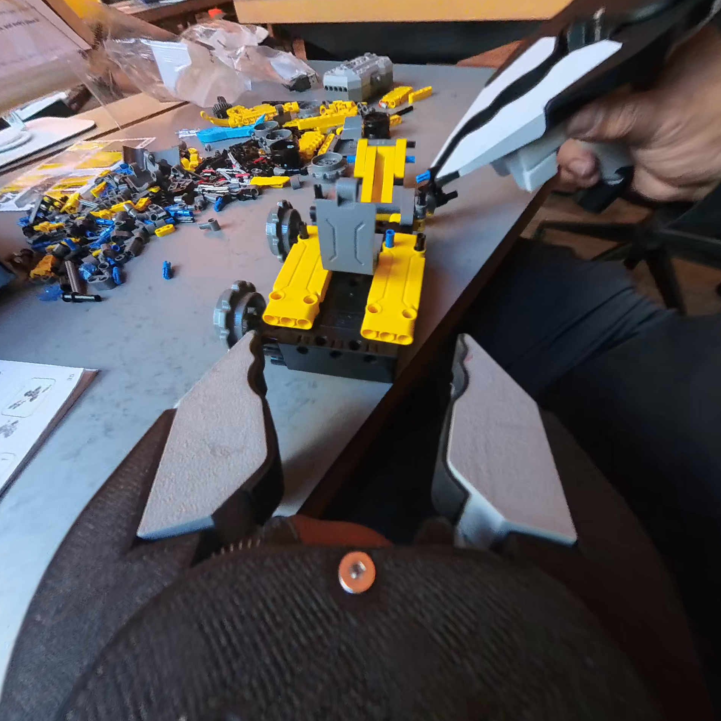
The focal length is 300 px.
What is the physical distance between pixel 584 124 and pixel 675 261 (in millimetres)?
1365

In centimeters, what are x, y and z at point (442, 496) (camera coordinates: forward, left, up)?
(7.4, -2.0, -3.3)

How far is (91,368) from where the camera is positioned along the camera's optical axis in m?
0.181

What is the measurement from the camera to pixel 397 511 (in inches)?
5.61

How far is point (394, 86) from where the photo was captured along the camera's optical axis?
458 mm

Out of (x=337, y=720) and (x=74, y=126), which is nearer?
(x=337, y=720)

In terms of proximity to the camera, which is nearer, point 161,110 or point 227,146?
point 227,146

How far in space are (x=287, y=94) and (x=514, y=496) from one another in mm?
628

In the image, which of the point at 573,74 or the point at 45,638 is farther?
the point at 573,74

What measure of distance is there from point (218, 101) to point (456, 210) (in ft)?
1.300

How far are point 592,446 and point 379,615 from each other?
117 millimetres

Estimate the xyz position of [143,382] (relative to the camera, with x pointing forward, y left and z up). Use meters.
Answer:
(0.171, 0.122, -0.013)

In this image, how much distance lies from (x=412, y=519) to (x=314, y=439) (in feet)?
0.195

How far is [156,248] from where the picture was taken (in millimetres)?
252

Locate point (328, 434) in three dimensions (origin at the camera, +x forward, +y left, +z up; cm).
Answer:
(14.3, 1.5, -3.5)

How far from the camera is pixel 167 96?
431mm

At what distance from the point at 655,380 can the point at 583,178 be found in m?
0.189

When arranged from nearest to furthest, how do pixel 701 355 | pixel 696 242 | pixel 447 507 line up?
1. pixel 447 507
2. pixel 701 355
3. pixel 696 242

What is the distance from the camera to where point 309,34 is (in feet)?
2.007

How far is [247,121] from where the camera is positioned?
38.2 cm

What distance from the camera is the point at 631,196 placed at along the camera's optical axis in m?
0.253

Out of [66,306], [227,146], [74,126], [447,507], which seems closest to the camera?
[447,507]

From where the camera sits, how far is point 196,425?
0.082m
